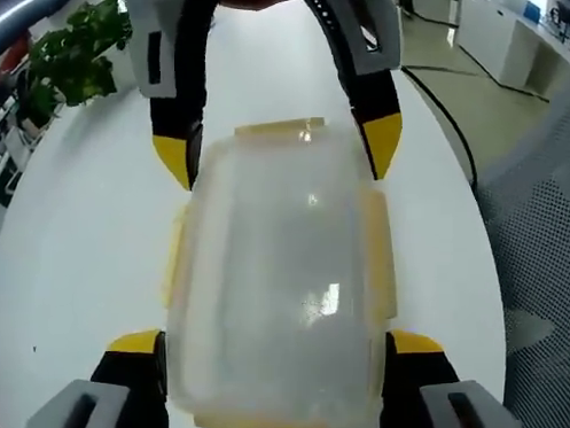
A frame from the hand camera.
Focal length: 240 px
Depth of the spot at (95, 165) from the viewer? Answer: 32.5 centimetres.
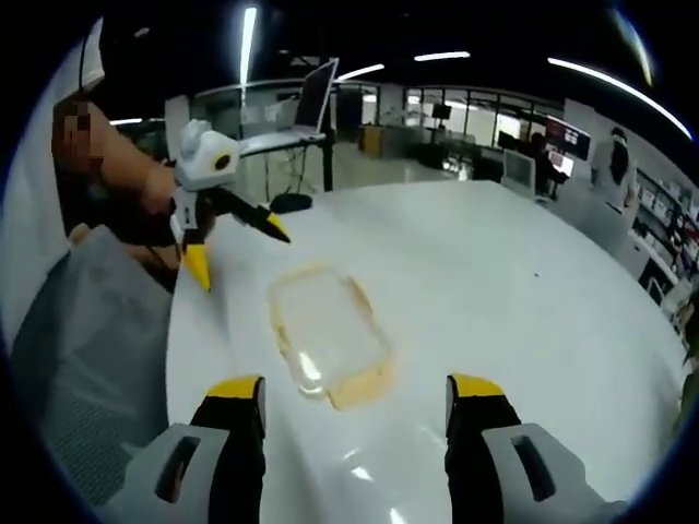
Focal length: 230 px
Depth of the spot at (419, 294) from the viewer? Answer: 30.2 centimetres.
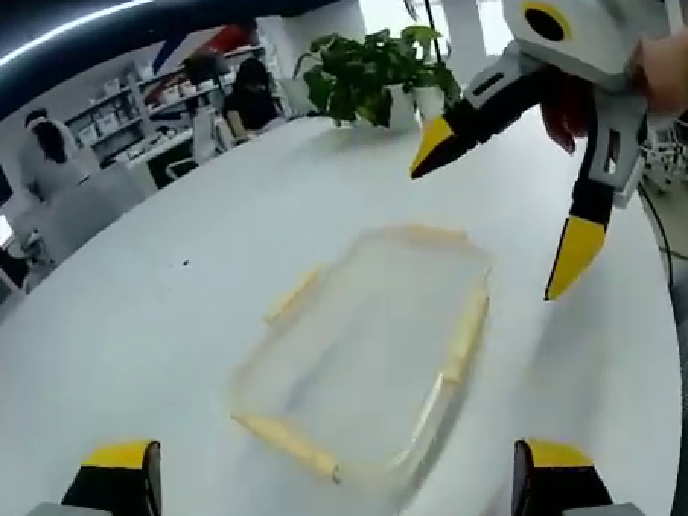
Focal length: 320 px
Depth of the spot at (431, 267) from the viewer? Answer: 31.2 centimetres.
